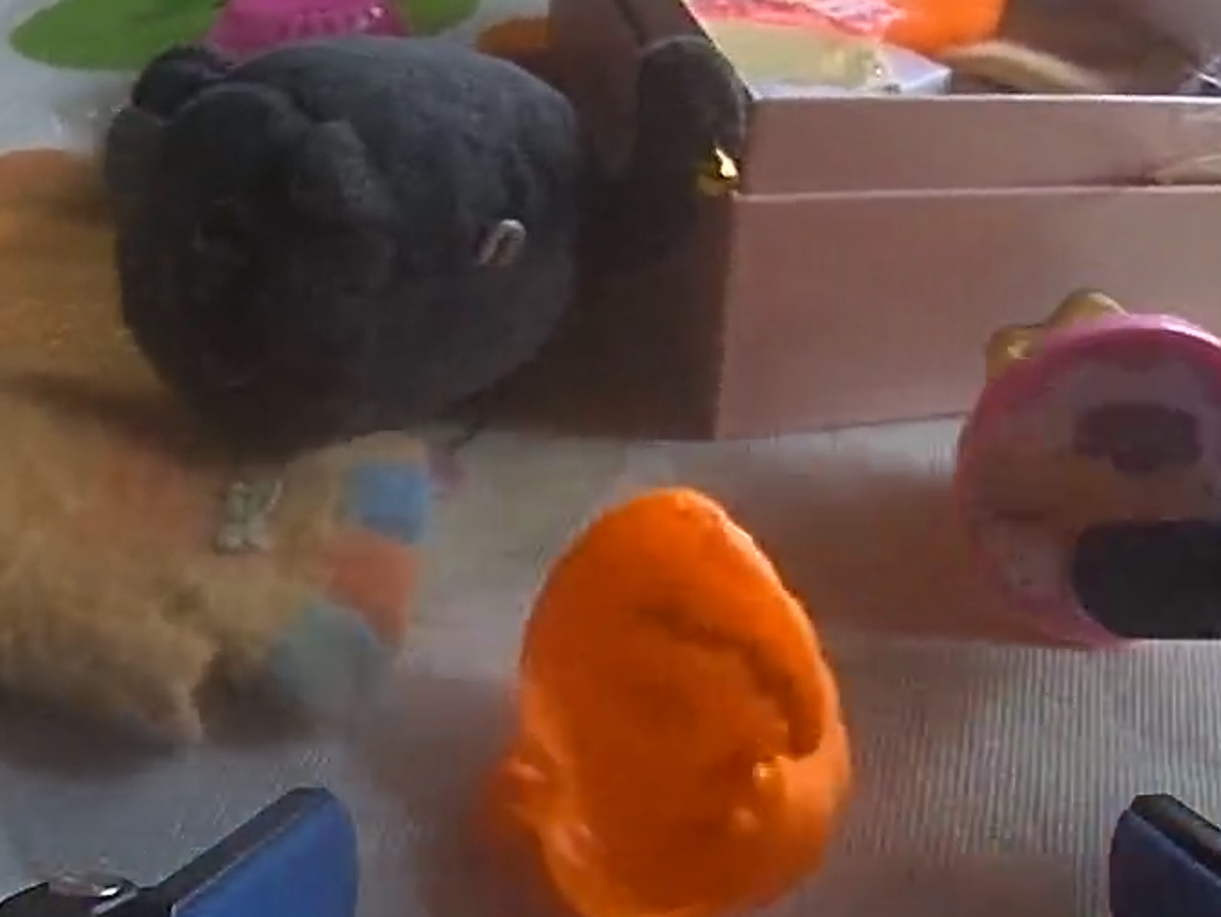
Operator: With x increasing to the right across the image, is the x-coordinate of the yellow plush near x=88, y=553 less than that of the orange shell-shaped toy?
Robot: yes
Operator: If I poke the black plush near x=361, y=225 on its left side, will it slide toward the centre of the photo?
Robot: yes
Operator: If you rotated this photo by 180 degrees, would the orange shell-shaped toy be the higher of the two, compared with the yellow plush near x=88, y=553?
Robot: yes
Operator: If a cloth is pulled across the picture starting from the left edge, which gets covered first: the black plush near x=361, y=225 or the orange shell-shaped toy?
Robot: the black plush
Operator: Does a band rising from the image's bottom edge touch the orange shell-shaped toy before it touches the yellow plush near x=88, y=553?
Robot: yes
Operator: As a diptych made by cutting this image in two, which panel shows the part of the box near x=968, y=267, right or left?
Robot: right
